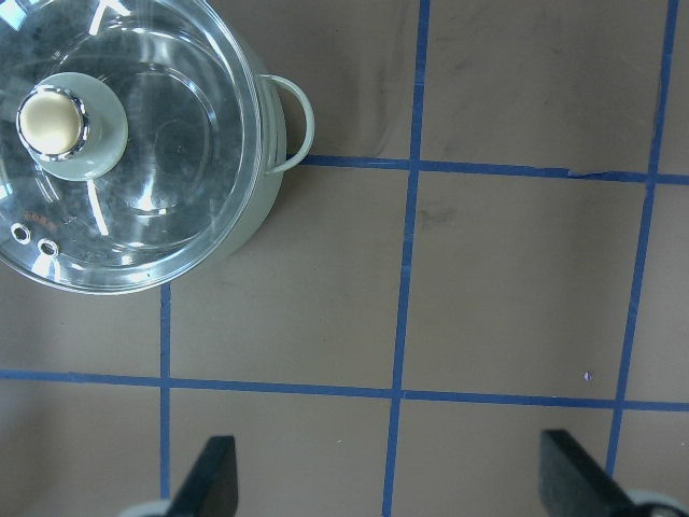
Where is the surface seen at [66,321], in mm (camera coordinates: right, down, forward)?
(-295, 69, 514)

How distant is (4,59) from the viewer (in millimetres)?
371

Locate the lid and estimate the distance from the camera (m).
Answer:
[163,162], 0.392 m

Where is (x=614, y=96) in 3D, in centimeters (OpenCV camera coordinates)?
(25.4, -15.3, 47.9)

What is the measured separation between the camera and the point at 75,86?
1.009 ft

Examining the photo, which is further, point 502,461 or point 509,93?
point 502,461

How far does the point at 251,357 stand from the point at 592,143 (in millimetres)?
404

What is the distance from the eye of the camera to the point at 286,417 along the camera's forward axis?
0.529 m

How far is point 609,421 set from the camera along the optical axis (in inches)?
20.82

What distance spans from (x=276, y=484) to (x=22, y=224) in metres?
0.361

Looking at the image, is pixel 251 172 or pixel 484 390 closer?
pixel 251 172

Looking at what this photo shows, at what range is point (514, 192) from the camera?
493 mm

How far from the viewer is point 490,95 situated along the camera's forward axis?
47.9 cm

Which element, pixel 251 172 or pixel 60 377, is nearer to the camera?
pixel 251 172

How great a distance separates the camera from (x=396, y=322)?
51.4cm

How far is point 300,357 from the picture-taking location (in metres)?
0.520

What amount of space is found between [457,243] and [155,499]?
42.9 centimetres

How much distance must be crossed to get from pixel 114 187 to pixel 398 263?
0.877ft
